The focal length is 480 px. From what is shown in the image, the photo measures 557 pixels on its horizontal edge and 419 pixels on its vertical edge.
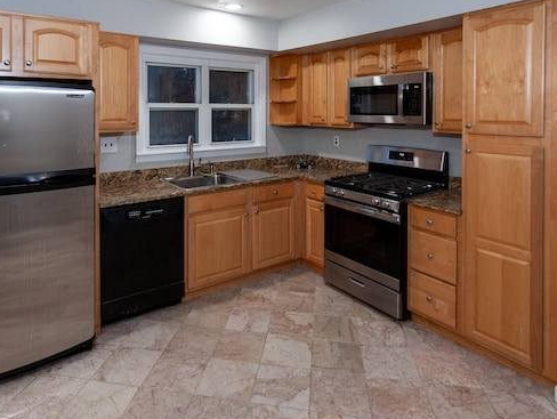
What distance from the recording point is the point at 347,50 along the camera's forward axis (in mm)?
4047

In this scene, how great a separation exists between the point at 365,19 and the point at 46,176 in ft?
8.11

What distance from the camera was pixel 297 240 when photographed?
4420mm

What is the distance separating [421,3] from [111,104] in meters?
2.21

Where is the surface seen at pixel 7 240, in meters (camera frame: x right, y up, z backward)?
(-1.40, -0.16, -2.41)

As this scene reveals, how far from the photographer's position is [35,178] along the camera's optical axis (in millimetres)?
2478

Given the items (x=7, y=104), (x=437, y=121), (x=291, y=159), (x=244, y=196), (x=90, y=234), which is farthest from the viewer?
(x=291, y=159)

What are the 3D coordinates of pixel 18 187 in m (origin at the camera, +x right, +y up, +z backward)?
(-1.34, 0.11, -2.42)

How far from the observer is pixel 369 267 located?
3559 mm

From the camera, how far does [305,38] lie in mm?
4109

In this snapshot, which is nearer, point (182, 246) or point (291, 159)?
point (182, 246)

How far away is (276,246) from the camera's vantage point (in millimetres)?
4272

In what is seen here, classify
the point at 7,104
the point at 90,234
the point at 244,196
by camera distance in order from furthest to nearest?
the point at 244,196
the point at 90,234
the point at 7,104

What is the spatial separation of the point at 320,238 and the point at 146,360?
1950 millimetres

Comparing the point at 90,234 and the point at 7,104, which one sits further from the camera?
the point at 90,234

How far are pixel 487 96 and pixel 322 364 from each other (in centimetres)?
178

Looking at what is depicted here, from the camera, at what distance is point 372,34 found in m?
3.58

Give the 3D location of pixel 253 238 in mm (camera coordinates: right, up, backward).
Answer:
(-213, -246, -4078)

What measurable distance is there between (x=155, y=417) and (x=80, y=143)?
1522 mm

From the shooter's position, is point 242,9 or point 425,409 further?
point 242,9

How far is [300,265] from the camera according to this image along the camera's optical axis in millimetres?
4575

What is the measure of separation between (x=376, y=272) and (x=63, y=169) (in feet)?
7.25

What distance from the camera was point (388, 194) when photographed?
333cm
